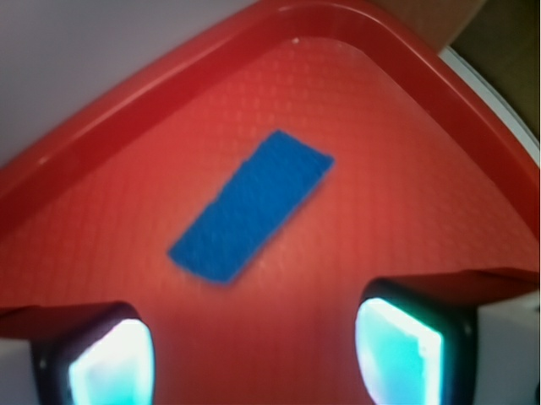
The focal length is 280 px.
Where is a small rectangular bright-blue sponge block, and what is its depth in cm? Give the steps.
Position in the image: (251, 205)
Opposite edges: (193, 273), (305, 145)
Size in the image = √((305 − 193)² + (273 − 145)²) = 170 px
Actual size ≈ 7.2 cm
Distance = focal length × actual size ÷ size in the image = 280 × 7.2 ÷ 170 = 11.9 cm
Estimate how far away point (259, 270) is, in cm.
12.2
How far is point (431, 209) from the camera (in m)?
0.13
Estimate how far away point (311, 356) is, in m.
0.12
